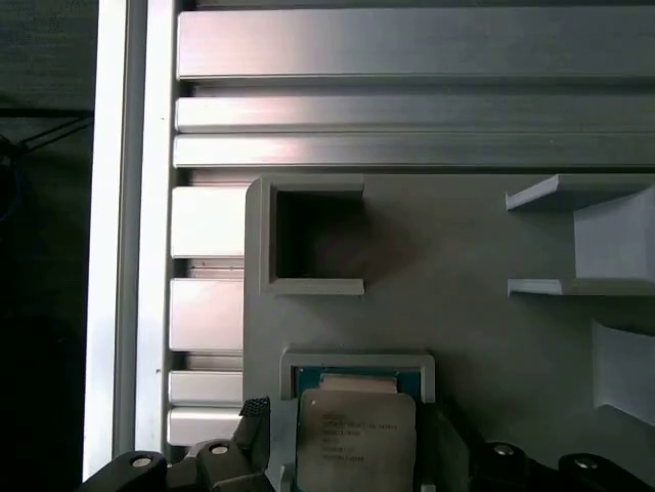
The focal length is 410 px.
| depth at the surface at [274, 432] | 15.6cm. |
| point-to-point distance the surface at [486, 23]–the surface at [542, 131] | 5.4cm. |
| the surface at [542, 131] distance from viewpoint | 17.4cm. |
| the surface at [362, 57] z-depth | 17.7cm. |
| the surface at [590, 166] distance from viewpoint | 17.1cm. |
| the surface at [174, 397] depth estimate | 17.4cm. |
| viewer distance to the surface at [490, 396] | 16.2cm. |
